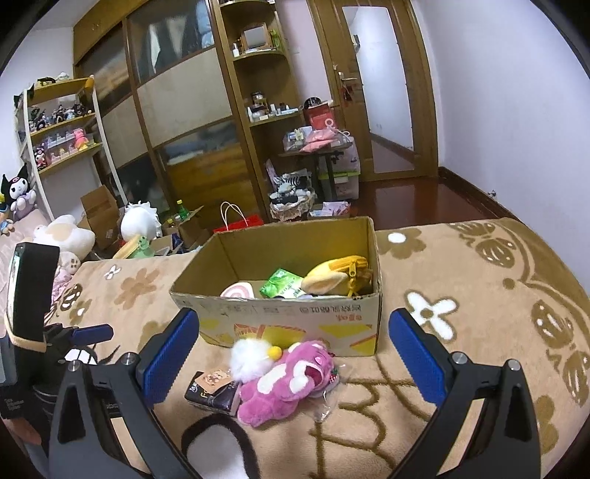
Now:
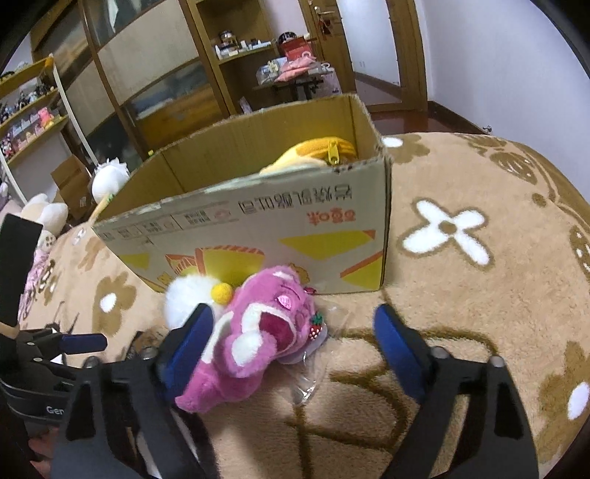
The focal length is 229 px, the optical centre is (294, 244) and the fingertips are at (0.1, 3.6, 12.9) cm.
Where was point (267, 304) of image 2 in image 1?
[309, 361]
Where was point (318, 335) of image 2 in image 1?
[334, 380]
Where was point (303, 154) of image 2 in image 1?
[333, 268]
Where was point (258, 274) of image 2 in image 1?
[302, 344]
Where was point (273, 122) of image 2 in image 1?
[310, 231]
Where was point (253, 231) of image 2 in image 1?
[303, 320]
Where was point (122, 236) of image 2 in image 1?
[202, 307]
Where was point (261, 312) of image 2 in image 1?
[306, 366]
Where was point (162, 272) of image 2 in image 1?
[224, 333]
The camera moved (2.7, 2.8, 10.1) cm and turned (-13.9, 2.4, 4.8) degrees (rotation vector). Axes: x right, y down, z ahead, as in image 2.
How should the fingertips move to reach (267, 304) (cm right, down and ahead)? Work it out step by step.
Match in image 1: (309, 361)
Lens distortion: too large to triangulate
Depth ≈ 11.8 cm
Right of the camera ≈ -1.5 cm
Down from the camera ≈ 3.2 cm
From the fingertips = (right, down, depth) − fingertips = (-1.5, 3.2, 11.8) − (0.1, 3.6, 12.9) = (-1.6, -0.4, -1.1) cm
Between the fingers? yes
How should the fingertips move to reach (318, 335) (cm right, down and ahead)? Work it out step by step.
Match in image 1: (334, 380)
Lens distortion: too large to triangulate
Depth ≈ 14.3 cm
Right of the camera ≈ 1.6 cm
Down from the camera ≈ 6.1 cm
From the fingertips = (right, down, depth) − fingertips = (1.6, 6.1, 14.3) − (0.1, 3.6, 12.9) = (1.5, 2.5, 1.4) cm
Between the fingers? no
